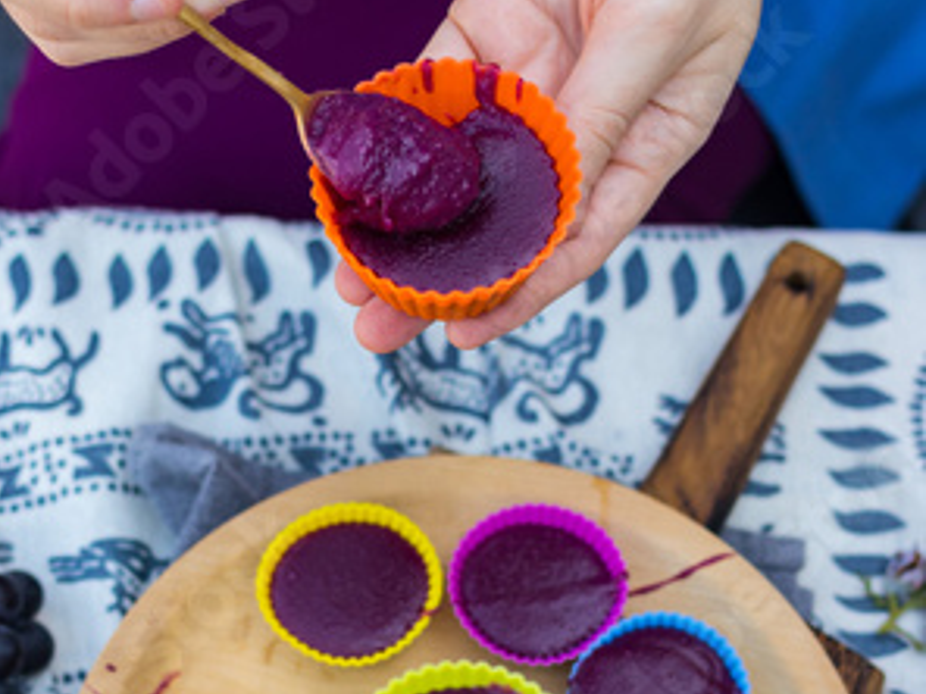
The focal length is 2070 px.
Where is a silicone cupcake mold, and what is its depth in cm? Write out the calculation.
Position in the image: (498, 207)
Opposite edges: (405, 311), (530, 82)
Size in pixels = √((530 - 405)² + (311 - 82)²) = 261 px
Real size ≈ 7.0 cm
Depth = focal length × real size / size in pixels = 2070 × 7.0 / 261 = 55.5 cm
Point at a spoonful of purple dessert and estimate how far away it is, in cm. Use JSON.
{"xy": [333, 123], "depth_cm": 54.4}
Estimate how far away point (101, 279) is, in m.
0.691
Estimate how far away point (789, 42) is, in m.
0.731
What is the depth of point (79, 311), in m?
0.685
